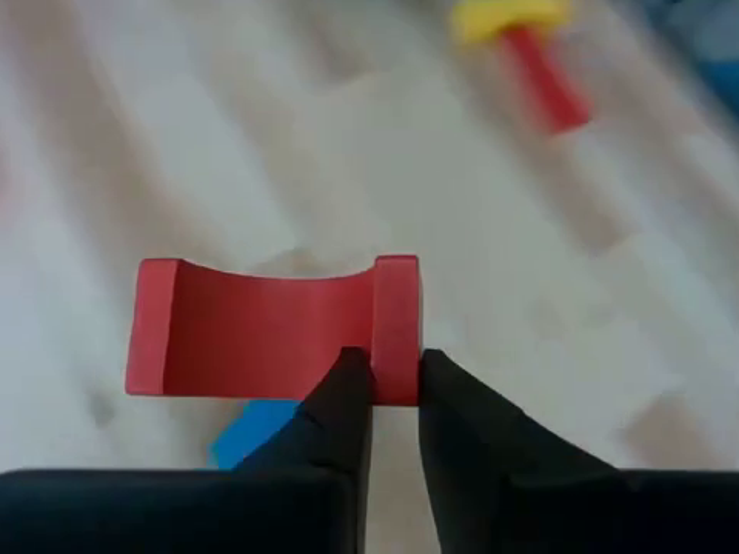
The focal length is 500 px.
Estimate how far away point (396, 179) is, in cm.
25.2
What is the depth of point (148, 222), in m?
0.21
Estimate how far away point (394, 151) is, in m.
0.26
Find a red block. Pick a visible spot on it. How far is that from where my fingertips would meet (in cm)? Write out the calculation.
Where the fingertips would meet: at (392, 369), depth ≈ 11.0 cm
Red block: at (240, 336), depth ≈ 11.8 cm
Ahead = object depth - fingertip depth = 11.8 - 11.0 = 0.8 cm
Right of the fingertips ≈ -3.5 cm
Down from the fingertips ≈ -0.6 cm
Straight-line distance = sqrt(ahead^2 + right^2 + down^2) = sqrt(0.8^2 + (-3.5)^2 + (-0.6)^2) = 3.6 cm
